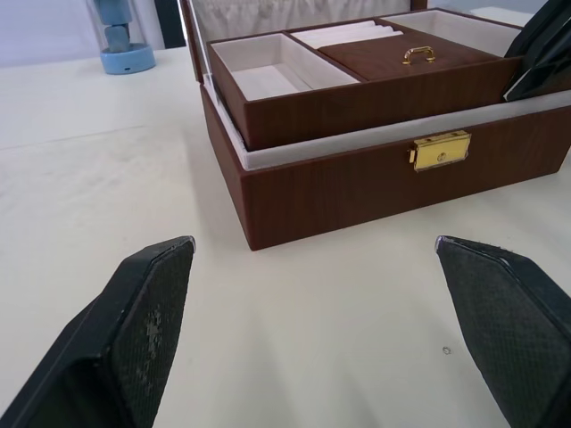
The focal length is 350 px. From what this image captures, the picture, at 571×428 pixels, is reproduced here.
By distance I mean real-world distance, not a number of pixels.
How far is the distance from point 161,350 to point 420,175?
17.6cm

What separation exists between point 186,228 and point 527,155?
0.226 meters

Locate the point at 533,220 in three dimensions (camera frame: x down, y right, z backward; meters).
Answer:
(0.005, 0.147, -0.206)

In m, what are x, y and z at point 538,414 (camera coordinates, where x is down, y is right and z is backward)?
(0.037, 0.046, -0.063)

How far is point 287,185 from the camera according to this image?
183 millimetres

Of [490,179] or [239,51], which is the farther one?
[239,51]

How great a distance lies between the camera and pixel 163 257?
78 mm

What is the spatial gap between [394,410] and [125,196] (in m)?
0.220

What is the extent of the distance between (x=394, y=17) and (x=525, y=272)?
12.56 inches

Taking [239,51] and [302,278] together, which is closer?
[302,278]

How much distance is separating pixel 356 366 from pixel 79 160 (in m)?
0.290

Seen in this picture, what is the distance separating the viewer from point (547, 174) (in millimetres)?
245

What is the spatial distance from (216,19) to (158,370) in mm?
311

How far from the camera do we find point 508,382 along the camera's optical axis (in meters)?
0.071

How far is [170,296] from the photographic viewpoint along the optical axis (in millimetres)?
82

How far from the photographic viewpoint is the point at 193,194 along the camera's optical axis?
0.828 feet

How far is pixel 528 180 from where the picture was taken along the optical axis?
242 millimetres

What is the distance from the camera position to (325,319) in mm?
160

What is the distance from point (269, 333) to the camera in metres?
0.156

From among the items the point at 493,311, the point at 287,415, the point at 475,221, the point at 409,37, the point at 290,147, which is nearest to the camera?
the point at 493,311

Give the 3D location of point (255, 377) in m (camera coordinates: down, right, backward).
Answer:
(0.066, -0.012, -0.140)

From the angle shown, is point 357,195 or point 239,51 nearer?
point 357,195

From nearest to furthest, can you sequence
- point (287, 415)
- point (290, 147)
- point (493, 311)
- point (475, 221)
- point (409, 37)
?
point (493, 311) → point (287, 415) → point (290, 147) → point (475, 221) → point (409, 37)
